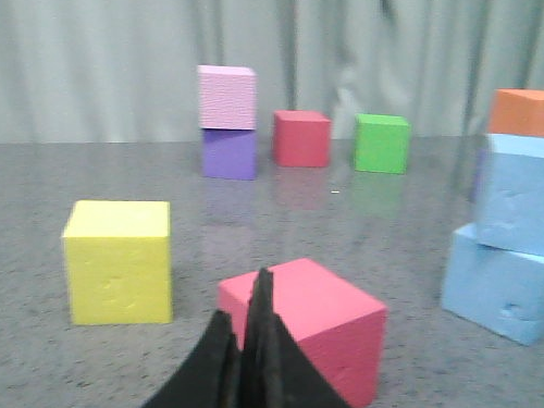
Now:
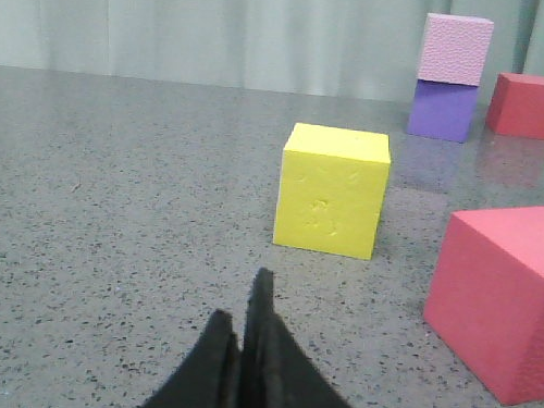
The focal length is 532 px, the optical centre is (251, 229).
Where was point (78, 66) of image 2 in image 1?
out of view
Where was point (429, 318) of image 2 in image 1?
hidden
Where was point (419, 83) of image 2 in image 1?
[203, 131]
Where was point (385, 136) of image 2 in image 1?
[165, 203]
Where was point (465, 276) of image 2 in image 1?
hidden
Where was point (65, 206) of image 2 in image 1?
out of view
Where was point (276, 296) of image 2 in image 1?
[79, 384]
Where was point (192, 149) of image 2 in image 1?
out of view
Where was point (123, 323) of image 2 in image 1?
out of view
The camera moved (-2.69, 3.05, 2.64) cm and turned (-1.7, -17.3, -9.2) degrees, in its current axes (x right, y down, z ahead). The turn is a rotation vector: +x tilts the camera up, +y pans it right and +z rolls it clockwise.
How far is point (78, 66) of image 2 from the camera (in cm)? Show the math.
In image 1: out of view, so can't triangulate
Depth by eye ~ 73.7 cm
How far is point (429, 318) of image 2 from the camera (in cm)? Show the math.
In image 1: hidden, so can't triangulate
Depth by eye ~ 26.4 cm
